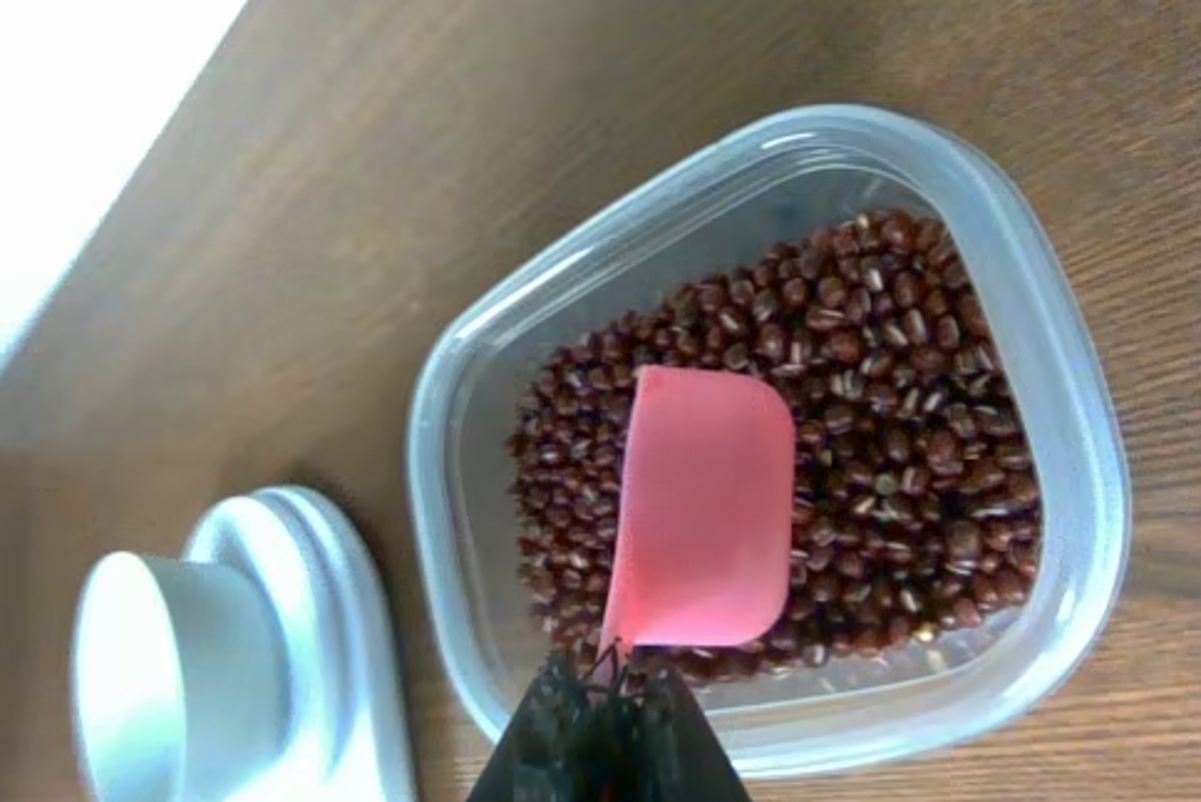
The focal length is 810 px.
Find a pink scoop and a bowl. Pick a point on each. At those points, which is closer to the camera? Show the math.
Pink scoop: pixel (708, 465), depth ≈ 11.0 cm
Bowl: pixel (822, 162), depth ≈ 15.0 cm
Compare the depths: 11.0 < 15.0
Closer: pink scoop
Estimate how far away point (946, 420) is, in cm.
15.7
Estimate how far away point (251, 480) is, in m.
0.448
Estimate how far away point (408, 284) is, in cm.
35.5
